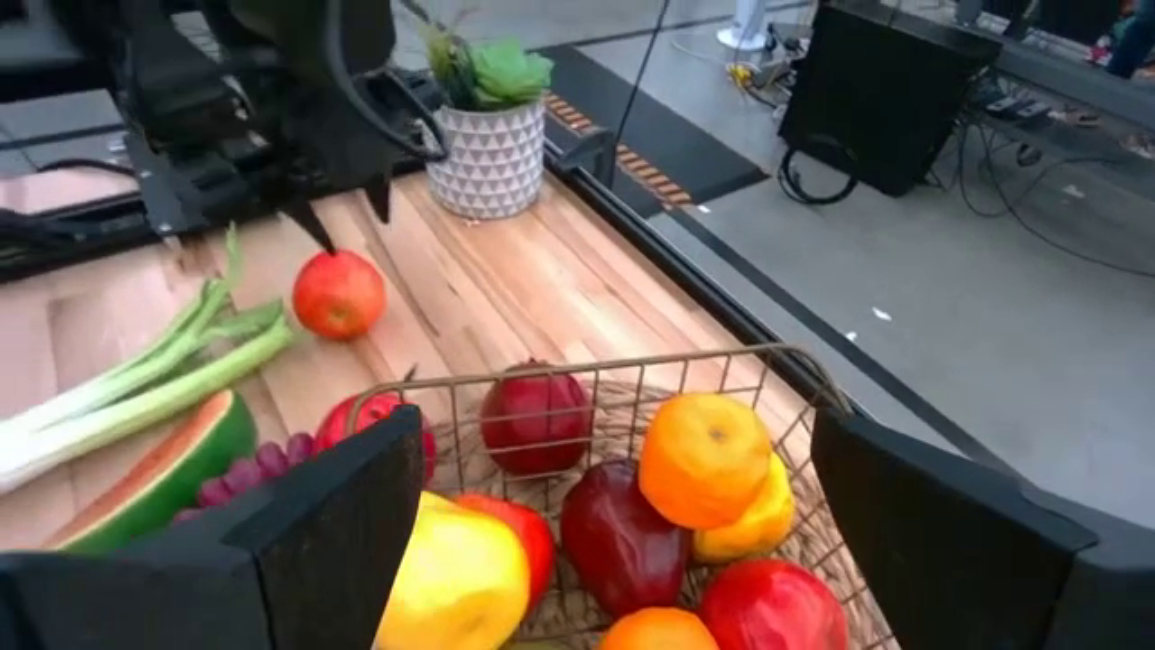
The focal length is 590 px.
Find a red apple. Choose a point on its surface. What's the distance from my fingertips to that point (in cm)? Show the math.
Where the fingertips would meet: at (629, 428), depth: about 10.9 cm
Red apple: at (771, 611), depth: about 30.6 cm
Ahead = object depth - fingertip depth = 30.6 - 10.9 = 19.7 cm
Right of the fingertips: about 9.4 cm
Down from the fingertips: about 13.0 cm
Straight-line distance = sqrt(ahead^2 + right^2 + down^2) = sqrt(19.7^2 + 9.4^2 + 13.0^2) = 25.4 cm
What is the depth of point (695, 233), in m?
2.049
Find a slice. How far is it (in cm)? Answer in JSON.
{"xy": [134, 508], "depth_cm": 35.8}
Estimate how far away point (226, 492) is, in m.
0.365
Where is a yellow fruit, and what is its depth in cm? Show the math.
Pixel: (728, 542)
Opposite edges: (712, 562), (789, 486)
Apparent span = sqrt((789 - 712)^2 + (562 - 486)^2) = 108 px
Real span: about 6.6 cm
Depth = focal length * real span / apparent span = 590 * 6.6 / 108 = 36.1 cm
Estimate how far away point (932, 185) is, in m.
2.420
